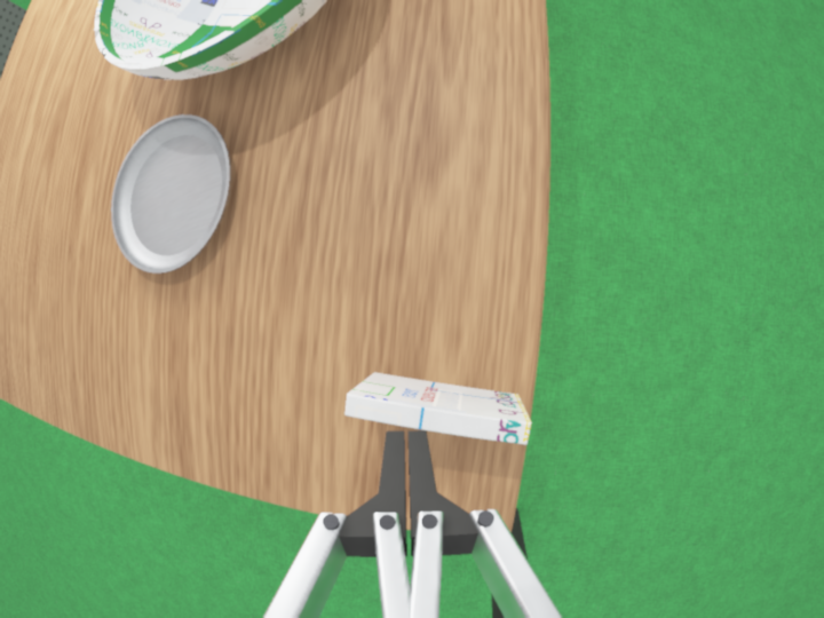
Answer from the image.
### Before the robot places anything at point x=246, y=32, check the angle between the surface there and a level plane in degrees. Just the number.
88

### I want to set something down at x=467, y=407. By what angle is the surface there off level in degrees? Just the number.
90

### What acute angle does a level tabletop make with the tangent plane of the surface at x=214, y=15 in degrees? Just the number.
2

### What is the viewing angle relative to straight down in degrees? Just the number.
8

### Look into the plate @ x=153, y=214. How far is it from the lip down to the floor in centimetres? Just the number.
1

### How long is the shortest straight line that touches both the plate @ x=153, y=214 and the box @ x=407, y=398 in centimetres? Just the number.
15

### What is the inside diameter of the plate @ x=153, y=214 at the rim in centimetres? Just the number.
13

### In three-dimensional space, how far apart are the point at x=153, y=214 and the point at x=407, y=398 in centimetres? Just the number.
26

